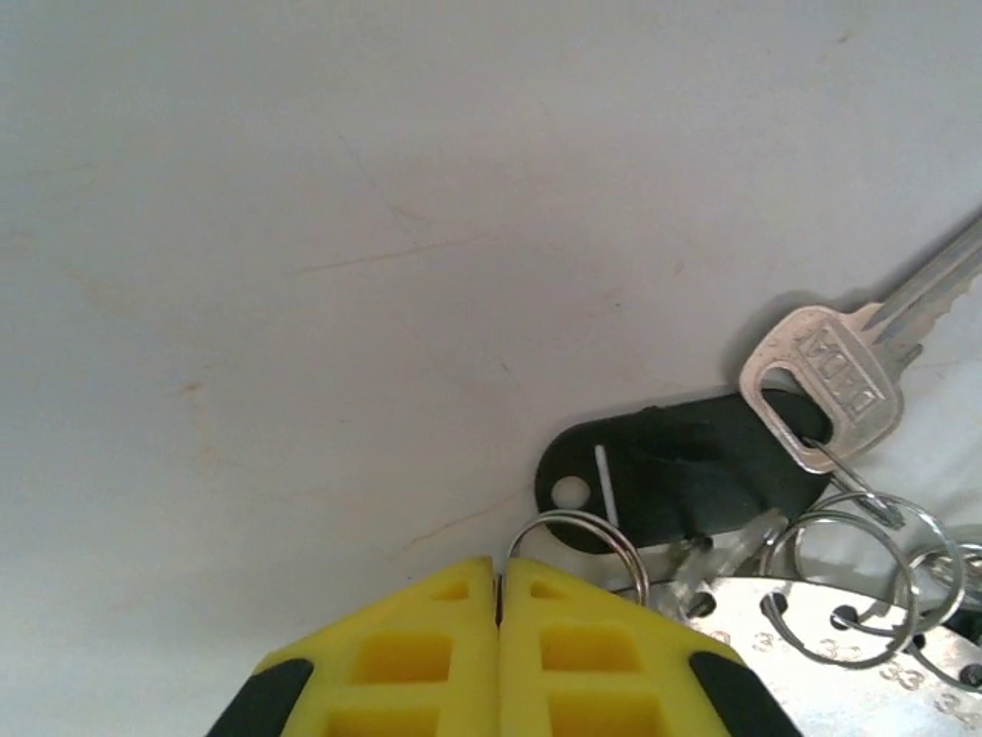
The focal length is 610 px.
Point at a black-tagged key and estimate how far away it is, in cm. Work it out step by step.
Position in the image: (694, 467)
Edge pixels: (667, 407), (691, 538)
Size in the image = sqrt((691 - 667)^2 + (538 - 407)^2) = 133 px
True size: about 2.2 cm
Depth = focal length * true size / size in the image = 610 * 2.2 / 133 = 10.1 cm
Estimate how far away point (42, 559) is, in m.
0.106
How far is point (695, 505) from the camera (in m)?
0.098
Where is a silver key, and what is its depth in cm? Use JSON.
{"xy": [847, 360], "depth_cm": 9.5}
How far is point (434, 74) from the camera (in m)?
0.093
